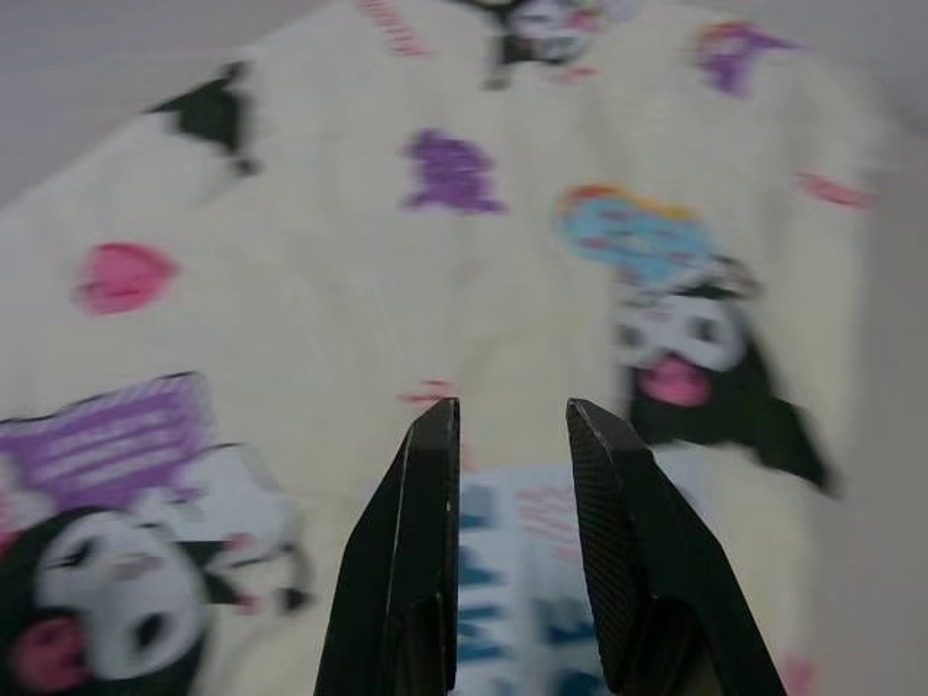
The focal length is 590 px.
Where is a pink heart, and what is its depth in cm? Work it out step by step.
Pixel: (126, 276)
Edge pixels: (85, 267), (160, 295)
Size in pixels = sqrt((160 - 85)**2 + (295 - 267)**2) = 80 px
Real size ~ 6.0 cm
Distance from the camera = focal length * real size / size in pixels = 590 * 6.0 / 80 = 44.2 cm
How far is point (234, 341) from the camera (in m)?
0.412
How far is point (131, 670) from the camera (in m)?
0.311
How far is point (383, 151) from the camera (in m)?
0.534
